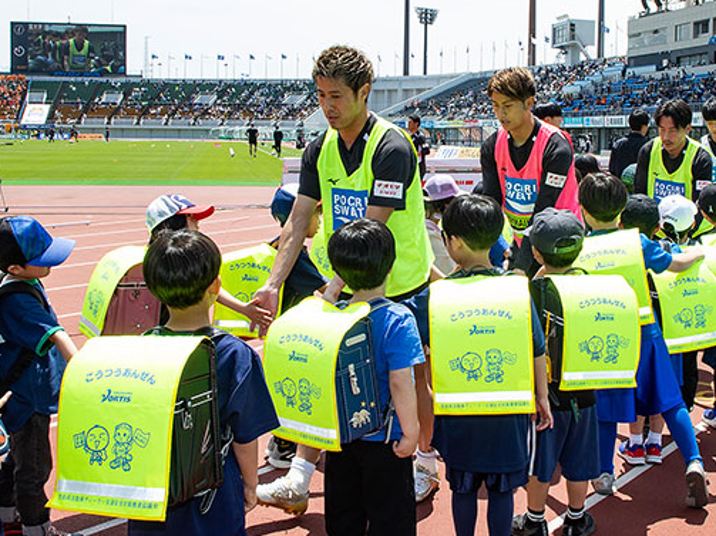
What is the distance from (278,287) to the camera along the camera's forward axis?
12.8 ft

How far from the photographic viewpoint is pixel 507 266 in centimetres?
503

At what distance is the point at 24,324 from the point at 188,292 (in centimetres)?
146

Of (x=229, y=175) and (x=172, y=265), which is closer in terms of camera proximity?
(x=172, y=265)

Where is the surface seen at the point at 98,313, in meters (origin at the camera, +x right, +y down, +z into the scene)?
(-1.32, 0.23, 4.36)

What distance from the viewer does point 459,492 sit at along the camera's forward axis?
3.66 meters

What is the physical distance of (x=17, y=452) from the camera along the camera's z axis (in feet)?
14.2

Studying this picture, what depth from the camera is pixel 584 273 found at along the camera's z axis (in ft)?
13.0

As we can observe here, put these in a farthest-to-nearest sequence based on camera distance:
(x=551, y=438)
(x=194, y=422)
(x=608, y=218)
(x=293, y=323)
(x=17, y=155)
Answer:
(x=17, y=155) > (x=608, y=218) > (x=551, y=438) > (x=293, y=323) > (x=194, y=422)

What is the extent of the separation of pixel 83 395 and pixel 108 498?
12.7 inches

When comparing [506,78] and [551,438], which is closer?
[551,438]

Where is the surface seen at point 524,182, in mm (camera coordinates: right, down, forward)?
(1053, -539, 5054)

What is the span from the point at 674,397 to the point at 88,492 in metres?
3.27

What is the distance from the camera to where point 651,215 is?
16.2 ft

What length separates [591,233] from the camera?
16.2 feet

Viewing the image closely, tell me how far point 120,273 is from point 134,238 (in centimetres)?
1311

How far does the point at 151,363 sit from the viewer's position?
2.58 meters

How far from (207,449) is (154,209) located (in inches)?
82.6

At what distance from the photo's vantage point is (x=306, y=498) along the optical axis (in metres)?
4.63

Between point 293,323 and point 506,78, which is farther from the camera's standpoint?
point 506,78

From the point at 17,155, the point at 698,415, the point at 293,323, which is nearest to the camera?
the point at 293,323

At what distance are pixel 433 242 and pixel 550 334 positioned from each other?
9.14 ft

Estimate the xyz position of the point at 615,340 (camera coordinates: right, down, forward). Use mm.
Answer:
(1216, 342, 3741)
